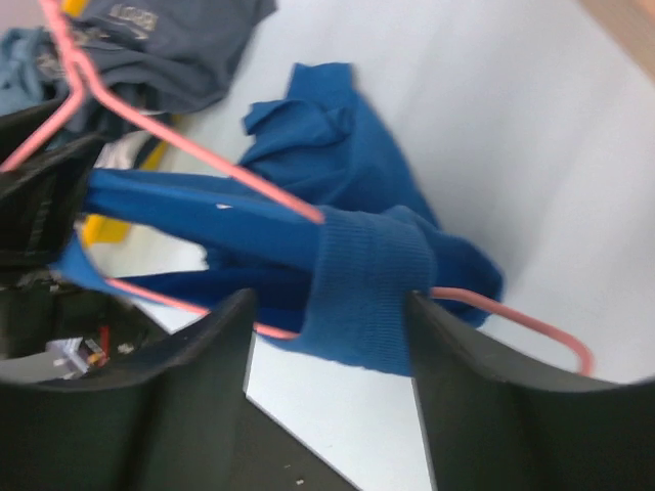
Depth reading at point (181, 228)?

25.0 cm

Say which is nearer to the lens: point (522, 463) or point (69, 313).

Point (522, 463)

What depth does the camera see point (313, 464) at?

38.1 cm

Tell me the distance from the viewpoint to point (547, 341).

30.4 cm

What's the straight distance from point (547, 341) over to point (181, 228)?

27.7 cm

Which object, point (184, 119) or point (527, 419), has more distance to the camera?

Point (184, 119)

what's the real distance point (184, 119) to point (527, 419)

53.9 cm

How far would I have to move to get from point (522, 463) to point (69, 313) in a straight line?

55.2 cm

